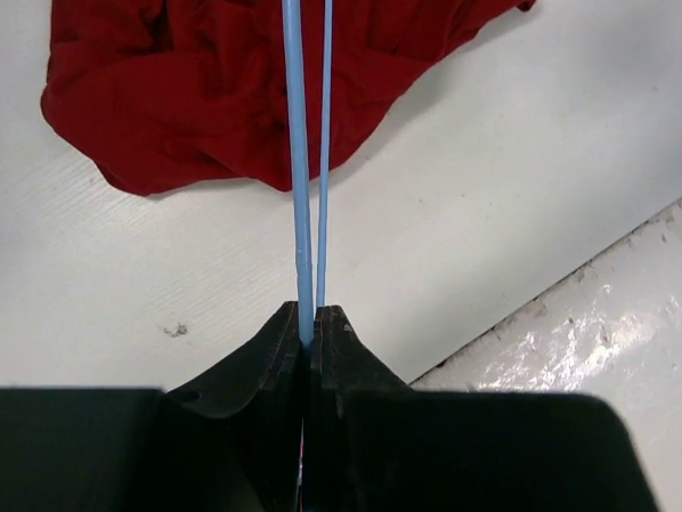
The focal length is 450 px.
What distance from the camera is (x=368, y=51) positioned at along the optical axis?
0.948 ft

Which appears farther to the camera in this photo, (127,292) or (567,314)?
(567,314)

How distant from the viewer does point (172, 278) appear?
1.108ft

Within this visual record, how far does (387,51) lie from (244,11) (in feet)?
0.326

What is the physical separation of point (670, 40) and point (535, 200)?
0.181 metres

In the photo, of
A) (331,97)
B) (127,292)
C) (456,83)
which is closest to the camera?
(331,97)

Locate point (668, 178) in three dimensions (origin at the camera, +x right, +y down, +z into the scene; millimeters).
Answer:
(284, -67, 392)

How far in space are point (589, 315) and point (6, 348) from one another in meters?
0.469

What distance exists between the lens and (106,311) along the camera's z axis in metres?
0.332

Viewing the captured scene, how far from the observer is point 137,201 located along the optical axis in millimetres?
332

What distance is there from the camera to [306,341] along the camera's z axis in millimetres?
105

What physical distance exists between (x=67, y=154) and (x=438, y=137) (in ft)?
0.935

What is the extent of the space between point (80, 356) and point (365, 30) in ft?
1.026

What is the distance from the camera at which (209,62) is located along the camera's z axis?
28.8cm

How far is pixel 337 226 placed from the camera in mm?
354

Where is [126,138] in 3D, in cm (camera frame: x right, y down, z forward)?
(-14.2, -7.8, 29.0)

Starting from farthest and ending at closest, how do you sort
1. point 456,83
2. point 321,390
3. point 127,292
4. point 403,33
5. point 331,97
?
point 456,83, point 127,292, point 403,33, point 331,97, point 321,390

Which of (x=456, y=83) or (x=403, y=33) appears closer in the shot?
(x=403, y=33)

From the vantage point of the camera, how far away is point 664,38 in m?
0.386

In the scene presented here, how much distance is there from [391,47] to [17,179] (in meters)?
0.288

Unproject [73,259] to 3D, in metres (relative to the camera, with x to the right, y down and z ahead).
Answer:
(-0.201, 0.003, 0.327)

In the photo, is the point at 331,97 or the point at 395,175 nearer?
the point at 331,97

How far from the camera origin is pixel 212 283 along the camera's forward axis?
34.2 centimetres
